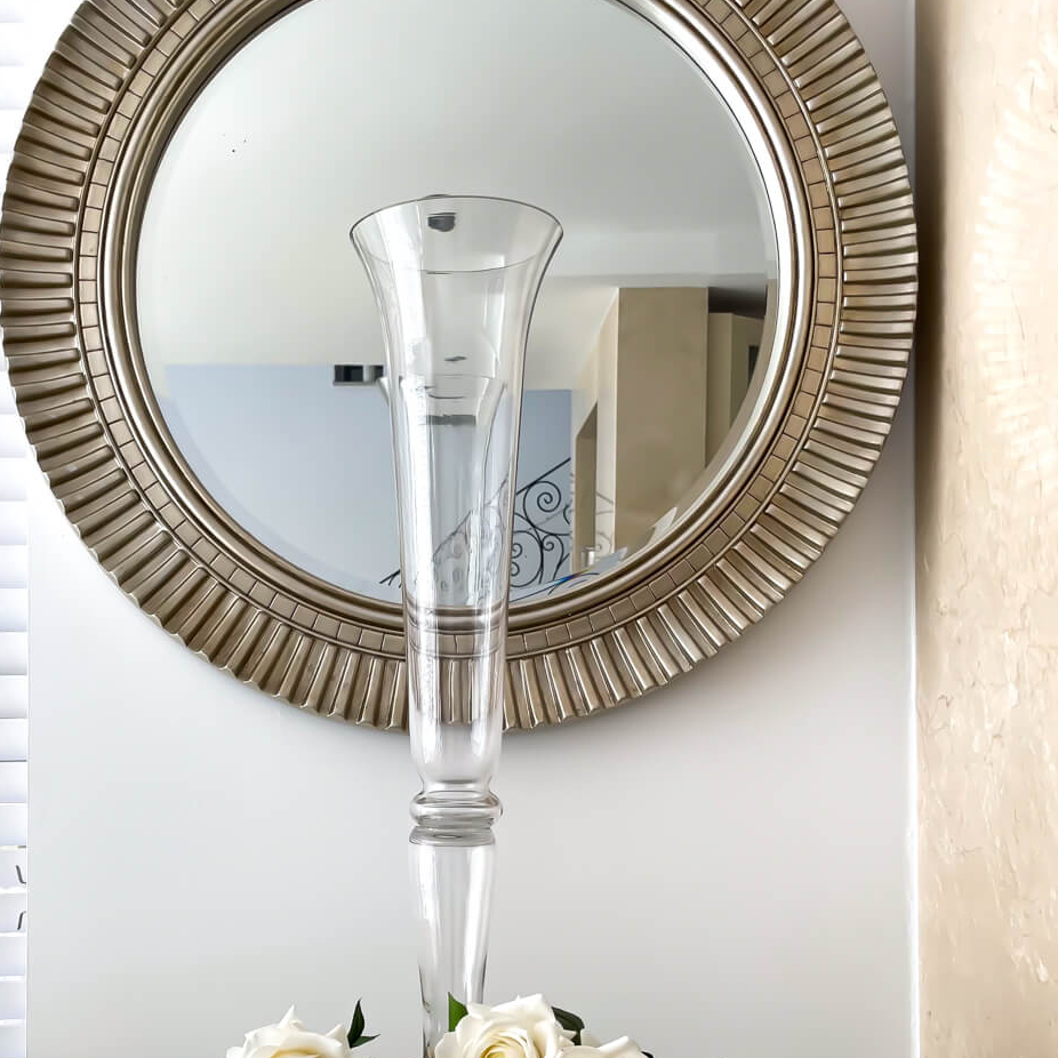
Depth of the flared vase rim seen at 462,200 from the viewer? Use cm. 120.7 centimetres
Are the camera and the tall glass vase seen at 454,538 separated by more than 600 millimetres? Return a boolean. True
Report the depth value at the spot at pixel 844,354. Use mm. 1549 millimetres
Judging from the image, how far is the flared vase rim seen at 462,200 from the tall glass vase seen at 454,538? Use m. 0.210 metres
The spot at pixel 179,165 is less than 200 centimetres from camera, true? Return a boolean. True
